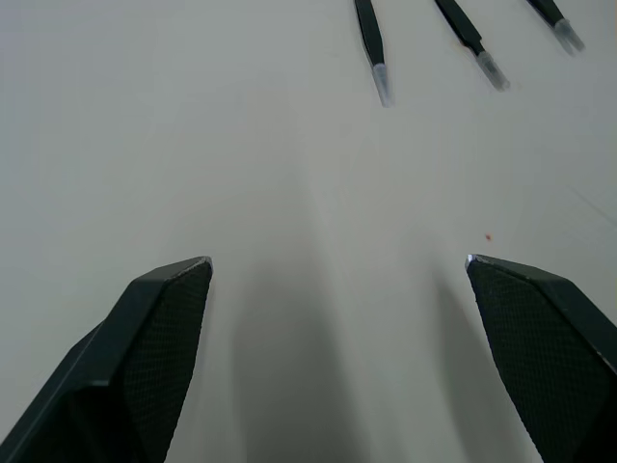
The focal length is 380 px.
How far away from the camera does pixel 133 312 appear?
65 mm

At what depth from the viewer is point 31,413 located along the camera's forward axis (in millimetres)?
55

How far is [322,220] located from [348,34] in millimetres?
107

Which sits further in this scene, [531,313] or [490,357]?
[490,357]

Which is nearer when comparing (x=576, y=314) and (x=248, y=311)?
(x=576, y=314)

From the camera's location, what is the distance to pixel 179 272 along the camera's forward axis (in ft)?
0.264

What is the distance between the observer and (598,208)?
0.130m

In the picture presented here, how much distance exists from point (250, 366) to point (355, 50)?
14.6 cm

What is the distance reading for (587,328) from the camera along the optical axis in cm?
6.1

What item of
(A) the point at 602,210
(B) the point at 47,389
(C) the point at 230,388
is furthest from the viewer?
(A) the point at 602,210

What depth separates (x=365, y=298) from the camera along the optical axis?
0.115 metres

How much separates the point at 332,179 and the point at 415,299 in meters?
0.051

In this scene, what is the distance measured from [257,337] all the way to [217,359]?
0.013m

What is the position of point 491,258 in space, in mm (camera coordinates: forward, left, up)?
(94, -47, -7)

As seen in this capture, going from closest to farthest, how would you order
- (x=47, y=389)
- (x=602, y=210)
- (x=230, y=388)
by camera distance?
1. (x=47, y=389)
2. (x=230, y=388)
3. (x=602, y=210)

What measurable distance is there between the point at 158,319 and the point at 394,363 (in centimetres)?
6.7

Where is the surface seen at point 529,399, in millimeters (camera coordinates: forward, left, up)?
(73, -44, -33)

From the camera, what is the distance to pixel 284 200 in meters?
0.133

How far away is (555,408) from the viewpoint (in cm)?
6.5

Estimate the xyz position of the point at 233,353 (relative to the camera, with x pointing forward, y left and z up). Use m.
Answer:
(0.106, 0.020, -0.035)

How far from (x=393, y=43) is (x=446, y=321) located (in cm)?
13.5

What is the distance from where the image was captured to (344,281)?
0.386ft
